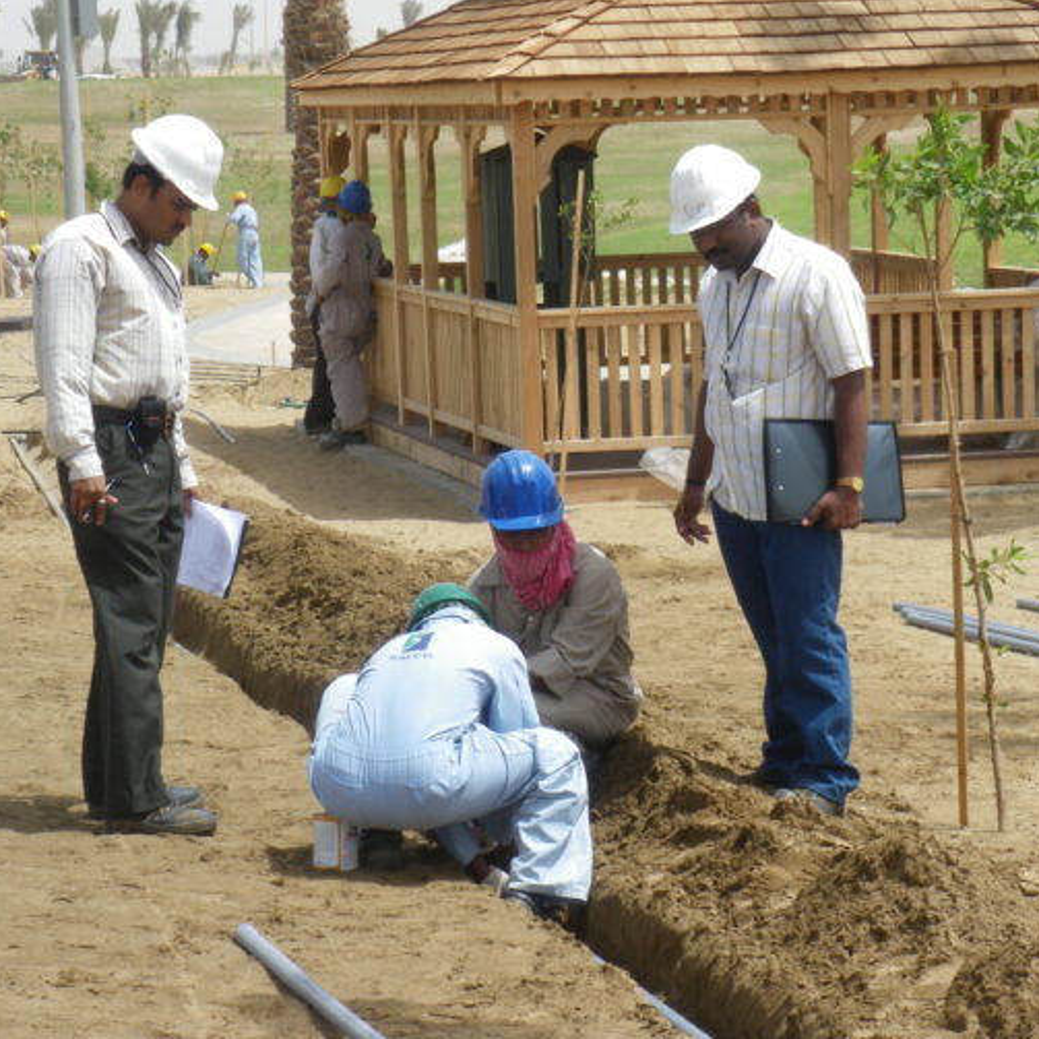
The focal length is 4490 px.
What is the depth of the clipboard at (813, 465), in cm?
1115.0
